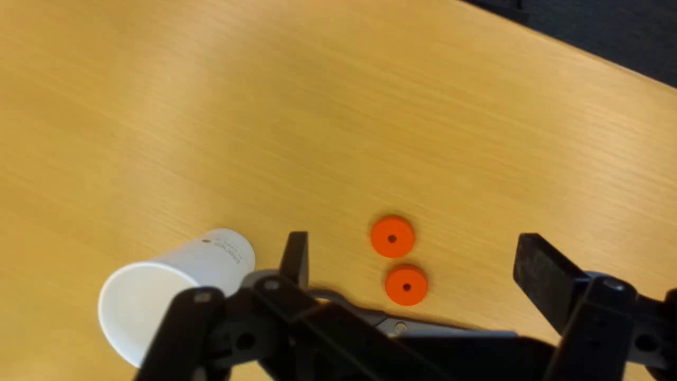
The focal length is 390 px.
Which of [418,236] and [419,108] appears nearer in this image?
[419,108]

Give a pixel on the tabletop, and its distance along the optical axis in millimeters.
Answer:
(317, 132), 326 millimeters

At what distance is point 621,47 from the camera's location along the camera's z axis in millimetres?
1140

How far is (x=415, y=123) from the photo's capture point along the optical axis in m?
0.311

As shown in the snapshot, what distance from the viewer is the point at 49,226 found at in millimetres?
394

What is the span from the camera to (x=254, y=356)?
0.382 feet

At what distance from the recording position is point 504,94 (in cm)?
29.5

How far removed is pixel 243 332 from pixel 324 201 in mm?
233

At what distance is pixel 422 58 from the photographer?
29.8 centimetres

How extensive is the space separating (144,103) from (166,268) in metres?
0.169

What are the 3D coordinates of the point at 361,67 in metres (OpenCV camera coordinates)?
(0.017, -0.100, 0.307)

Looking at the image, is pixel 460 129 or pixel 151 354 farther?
pixel 460 129

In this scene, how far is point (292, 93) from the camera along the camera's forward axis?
1.055 feet

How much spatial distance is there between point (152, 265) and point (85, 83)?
0.203 metres

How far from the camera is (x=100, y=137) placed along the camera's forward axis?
360mm

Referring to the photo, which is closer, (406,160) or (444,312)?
(406,160)

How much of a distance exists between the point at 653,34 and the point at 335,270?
1.298 metres

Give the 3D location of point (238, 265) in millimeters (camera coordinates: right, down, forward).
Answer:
(-84, 60, 322)
